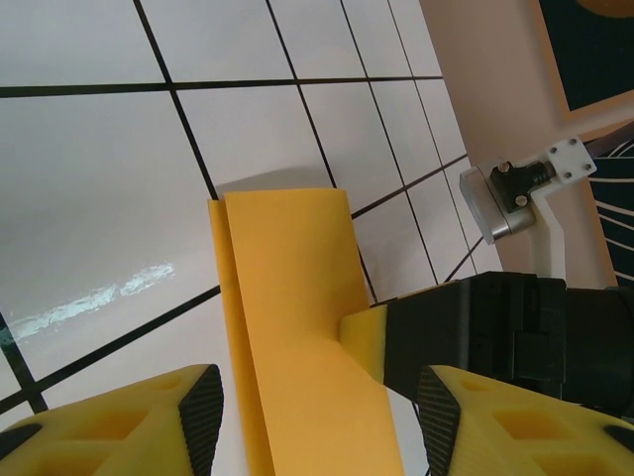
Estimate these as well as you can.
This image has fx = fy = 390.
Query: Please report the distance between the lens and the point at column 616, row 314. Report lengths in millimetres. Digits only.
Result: 179
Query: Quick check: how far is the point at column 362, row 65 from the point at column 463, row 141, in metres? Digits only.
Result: 0.261
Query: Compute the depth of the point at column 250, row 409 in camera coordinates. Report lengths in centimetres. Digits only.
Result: 18.8
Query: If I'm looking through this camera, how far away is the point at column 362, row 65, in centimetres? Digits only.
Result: 33.7
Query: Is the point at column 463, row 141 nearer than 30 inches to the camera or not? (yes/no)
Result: yes
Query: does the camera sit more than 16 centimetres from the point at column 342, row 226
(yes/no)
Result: yes
